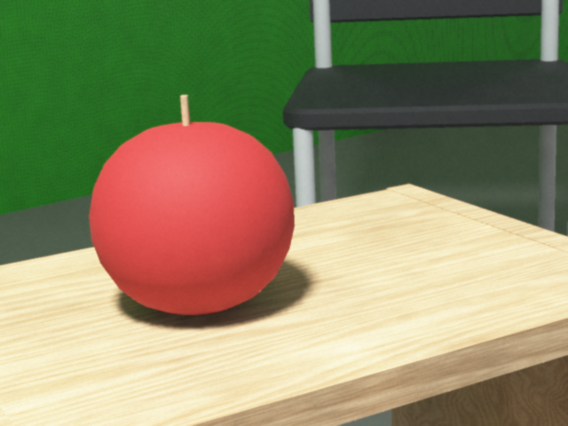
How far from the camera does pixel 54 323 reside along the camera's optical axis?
0.386 metres

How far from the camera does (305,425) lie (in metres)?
0.325

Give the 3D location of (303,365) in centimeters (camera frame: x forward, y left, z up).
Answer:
(34.2, -0.6, -4.7)

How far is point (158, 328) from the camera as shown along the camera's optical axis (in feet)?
1.235

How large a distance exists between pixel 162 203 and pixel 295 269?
0.301 ft

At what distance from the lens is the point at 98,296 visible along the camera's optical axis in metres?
0.410

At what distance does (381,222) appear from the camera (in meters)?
0.486

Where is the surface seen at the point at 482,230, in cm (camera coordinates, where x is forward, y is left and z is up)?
(46.8, -8.4, -0.7)

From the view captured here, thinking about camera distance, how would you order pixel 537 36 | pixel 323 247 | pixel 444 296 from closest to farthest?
pixel 444 296 < pixel 323 247 < pixel 537 36

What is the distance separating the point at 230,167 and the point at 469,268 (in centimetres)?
11.3

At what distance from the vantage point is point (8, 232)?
2.665m

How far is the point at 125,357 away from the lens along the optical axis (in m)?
0.354

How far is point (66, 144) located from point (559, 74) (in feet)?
5.092

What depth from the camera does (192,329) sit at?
374 millimetres

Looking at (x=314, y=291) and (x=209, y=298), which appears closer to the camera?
(x=209, y=298)

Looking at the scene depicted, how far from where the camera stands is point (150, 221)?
1.161 ft

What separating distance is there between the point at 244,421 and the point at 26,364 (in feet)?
0.267

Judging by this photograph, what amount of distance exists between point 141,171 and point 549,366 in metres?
0.198

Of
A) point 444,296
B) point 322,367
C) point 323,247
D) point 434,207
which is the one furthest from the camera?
point 434,207

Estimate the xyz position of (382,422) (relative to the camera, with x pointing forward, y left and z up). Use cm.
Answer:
(161.3, -14.5, -30.5)

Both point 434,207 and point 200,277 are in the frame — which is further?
point 434,207

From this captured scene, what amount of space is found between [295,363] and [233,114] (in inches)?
114.16

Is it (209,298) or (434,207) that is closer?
(209,298)
